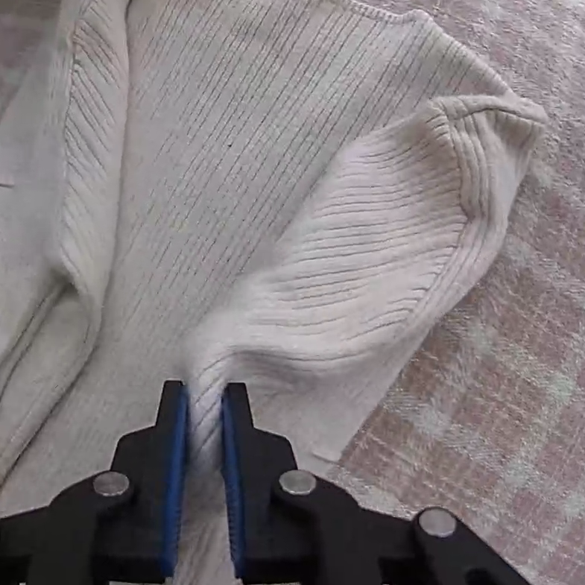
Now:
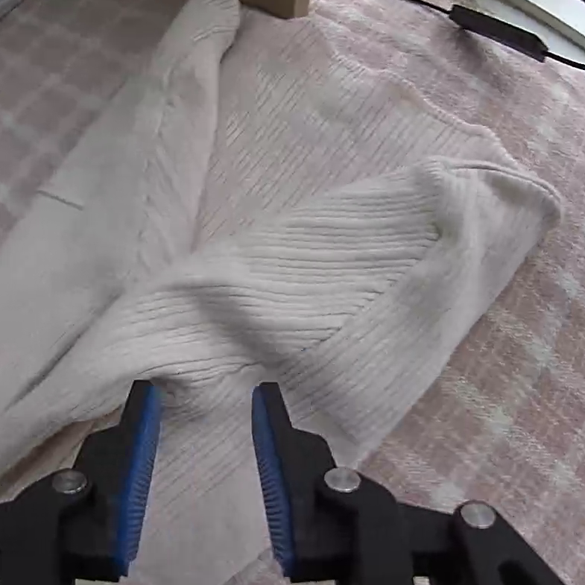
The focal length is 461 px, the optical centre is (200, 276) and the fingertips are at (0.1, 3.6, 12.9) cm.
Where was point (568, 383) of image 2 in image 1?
[555, 282]
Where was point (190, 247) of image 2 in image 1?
[117, 201]
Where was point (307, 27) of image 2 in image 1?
out of view
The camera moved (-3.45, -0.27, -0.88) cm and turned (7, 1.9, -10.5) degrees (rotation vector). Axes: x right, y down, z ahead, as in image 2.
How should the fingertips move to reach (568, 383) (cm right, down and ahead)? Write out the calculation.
Match in image 1: (555, 282)
Lens distortion: too large to triangulate
Depth by eye: about 16.0 cm
Right of the camera: about 17.2 cm
Down from the camera: about 5.0 cm
From the fingertips = (right, down, depth) - fingertips = (17.2, 5.0, 16.0) - (0.1, 3.6, 12.9) = (17.1, 1.4, 3.1) cm
Between the fingers? no
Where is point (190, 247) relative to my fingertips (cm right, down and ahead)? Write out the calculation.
Match in image 1: (117, 201)
Lens distortion: small
Corrected for the turn = (117, 201) rotated by (-7, -1.9, 10.5) degrees = (112, 242)
Disparity in x = 112 - 190 = -78 px
Pixels from centre = 112 - 200 = -88 px
Depth = (focal length * move right - pixels from centre * move ahead) / disparity = (461 * (-3.45) - (-88) * (-0.88)) / (-78) = (-1590.45 - 77.44) / (-78) = -1667.89 / (-78) = 21.4 cm
Right of the camera = (x - centre x) * depth / focal length = (190 - 200) * 21.4 / 461 = -0.5 cm
Down from the camera = (y - centre y) * depth / focal length = (247 - 276) * 21.4 / 461 = -1.3 cm
From the fingertips = (right, down, depth) - fingertips = (-0.5, -1.3, 21.4) - (0.1, 3.6, 12.9) = (-0.6, -4.9, 8.5) cm
Between the fingers? no
